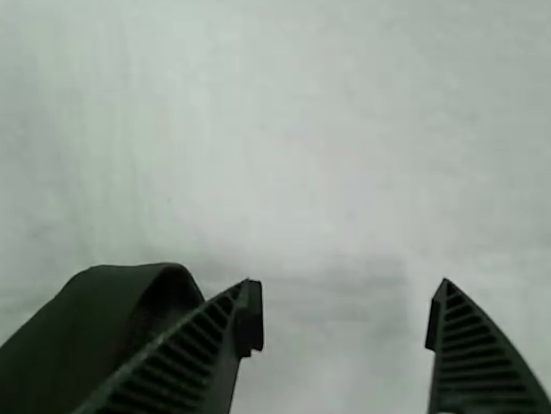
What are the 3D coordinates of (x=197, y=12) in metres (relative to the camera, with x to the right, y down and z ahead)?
(-0.026, -0.065, 0.162)

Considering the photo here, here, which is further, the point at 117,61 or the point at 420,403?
the point at 117,61

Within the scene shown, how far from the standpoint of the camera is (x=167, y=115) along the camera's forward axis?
0.159 meters

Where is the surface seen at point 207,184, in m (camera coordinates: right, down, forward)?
(-0.022, -0.007, 0.154)

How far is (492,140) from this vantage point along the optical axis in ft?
0.454

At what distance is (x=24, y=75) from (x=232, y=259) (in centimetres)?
9.9

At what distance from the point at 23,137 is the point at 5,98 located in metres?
0.016

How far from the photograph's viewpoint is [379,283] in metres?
0.139

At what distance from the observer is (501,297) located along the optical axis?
0.132 meters

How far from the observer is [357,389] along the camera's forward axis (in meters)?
0.136

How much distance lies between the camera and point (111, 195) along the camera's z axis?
6.27 inches

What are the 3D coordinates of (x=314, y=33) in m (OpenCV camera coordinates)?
(0.012, -0.055, 0.154)

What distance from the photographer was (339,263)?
14.2 cm

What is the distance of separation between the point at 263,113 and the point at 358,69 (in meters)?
0.033

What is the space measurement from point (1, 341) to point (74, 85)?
0.089m

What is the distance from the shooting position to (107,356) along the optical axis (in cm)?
11.3

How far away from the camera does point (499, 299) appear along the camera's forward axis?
13.2cm

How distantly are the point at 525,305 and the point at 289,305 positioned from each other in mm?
67

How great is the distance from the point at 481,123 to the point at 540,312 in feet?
0.184
